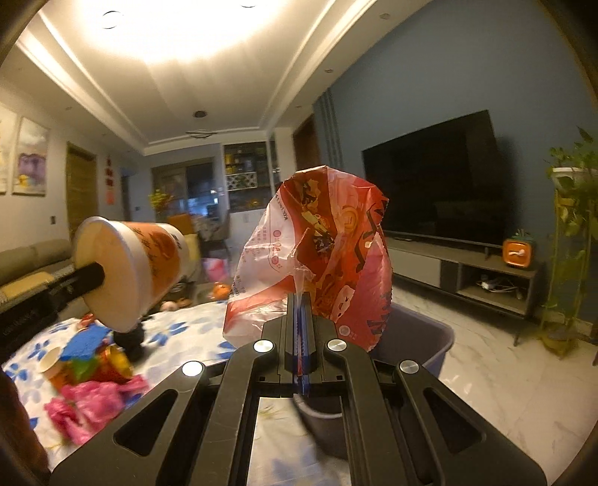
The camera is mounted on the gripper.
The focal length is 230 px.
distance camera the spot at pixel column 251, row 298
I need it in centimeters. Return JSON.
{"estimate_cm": 14.4}

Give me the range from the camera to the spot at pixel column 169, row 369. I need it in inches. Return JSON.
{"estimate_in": 10.5}

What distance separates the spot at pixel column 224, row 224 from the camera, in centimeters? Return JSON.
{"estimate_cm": 371.9}

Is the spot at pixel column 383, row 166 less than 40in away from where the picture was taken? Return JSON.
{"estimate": false}

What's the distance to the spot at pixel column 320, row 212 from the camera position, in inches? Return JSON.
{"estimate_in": 6.0}

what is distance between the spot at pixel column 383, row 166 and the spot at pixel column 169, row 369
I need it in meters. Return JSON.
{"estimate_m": 2.089}

